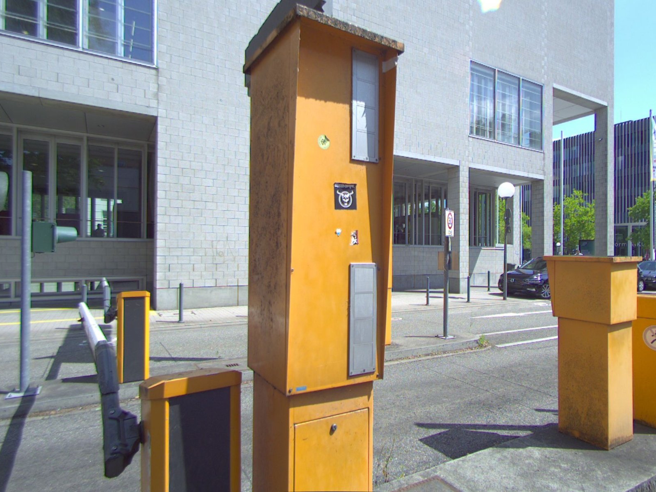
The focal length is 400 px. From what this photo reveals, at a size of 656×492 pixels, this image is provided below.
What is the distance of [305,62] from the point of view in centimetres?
117

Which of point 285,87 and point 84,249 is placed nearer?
point 285,87

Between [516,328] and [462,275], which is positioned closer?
[516,328]

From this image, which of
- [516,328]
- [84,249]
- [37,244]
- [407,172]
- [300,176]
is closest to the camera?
[300,176]

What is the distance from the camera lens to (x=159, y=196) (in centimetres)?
1032

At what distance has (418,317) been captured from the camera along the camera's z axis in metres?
9.29

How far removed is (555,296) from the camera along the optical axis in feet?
10.1

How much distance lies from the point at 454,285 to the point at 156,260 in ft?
35.3

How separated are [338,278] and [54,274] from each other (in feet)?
26.7

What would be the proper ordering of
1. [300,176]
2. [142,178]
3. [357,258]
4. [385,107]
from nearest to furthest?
[385,107] → [300,176] → [357,258] → [142,178]

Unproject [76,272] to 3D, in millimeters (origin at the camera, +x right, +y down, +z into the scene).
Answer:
(-7207, 737, 11696)

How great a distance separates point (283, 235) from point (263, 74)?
0.53m

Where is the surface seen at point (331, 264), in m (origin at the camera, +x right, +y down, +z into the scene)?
(0.13, 0.57, 12.80)

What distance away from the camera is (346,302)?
11526 mm

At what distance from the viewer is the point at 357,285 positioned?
610 centimetres

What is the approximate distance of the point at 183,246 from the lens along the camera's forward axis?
10598 mm

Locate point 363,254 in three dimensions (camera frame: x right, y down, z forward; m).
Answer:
(0.54, 0.12, 6.05)

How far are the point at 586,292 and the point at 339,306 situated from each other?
813 centimetres

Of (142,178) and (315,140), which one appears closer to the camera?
(315,140)

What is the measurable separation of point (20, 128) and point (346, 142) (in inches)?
537

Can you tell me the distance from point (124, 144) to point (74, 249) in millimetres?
3443

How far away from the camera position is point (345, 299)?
1217 centimetres

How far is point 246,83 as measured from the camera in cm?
148
